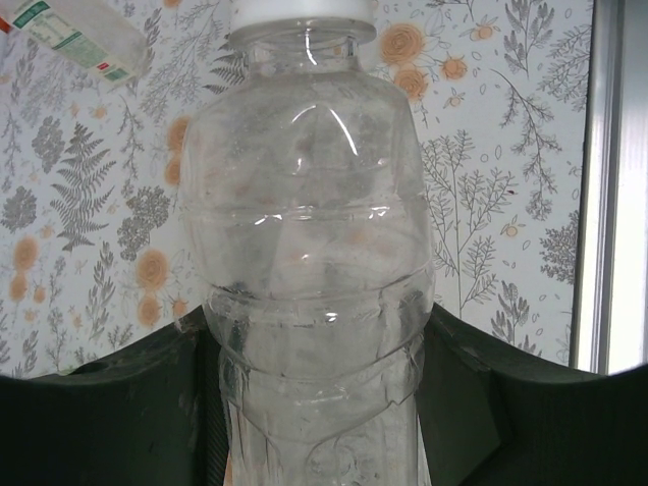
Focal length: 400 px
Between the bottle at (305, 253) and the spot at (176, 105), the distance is 41.8 cm.
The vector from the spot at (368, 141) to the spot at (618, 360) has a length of 29.3 cm.
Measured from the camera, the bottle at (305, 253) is 7.4 cm away.
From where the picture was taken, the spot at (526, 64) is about 32.0 cm away.
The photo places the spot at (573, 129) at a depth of 30.2 cm.
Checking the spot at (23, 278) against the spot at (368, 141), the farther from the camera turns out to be the spot at (23, 278).
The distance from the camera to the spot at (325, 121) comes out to 7.5 cm.
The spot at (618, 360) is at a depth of 27.2 cm.
